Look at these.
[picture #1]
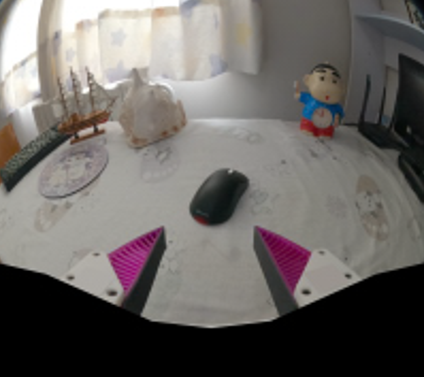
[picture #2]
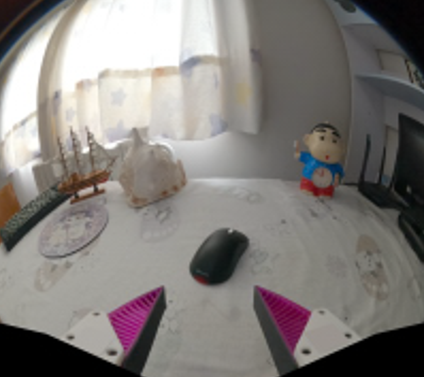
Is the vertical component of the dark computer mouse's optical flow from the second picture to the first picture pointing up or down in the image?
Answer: Up.
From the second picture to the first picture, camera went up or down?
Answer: Down.
